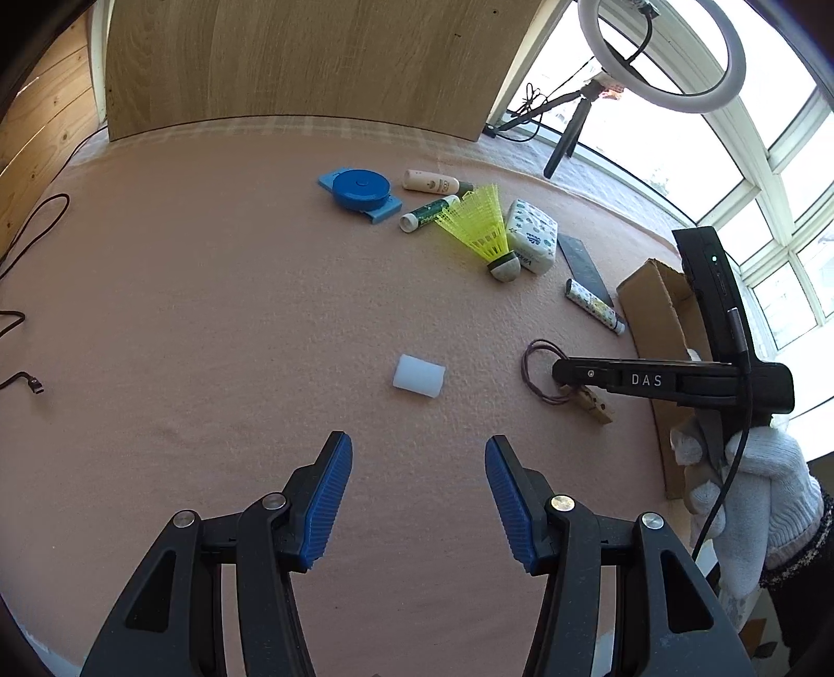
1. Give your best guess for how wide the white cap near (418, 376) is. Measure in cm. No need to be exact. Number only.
2
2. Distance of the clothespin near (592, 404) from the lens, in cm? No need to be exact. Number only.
23
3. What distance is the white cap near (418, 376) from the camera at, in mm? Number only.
194
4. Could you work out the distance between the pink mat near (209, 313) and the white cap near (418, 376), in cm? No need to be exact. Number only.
14
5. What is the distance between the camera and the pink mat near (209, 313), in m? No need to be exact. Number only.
0.18
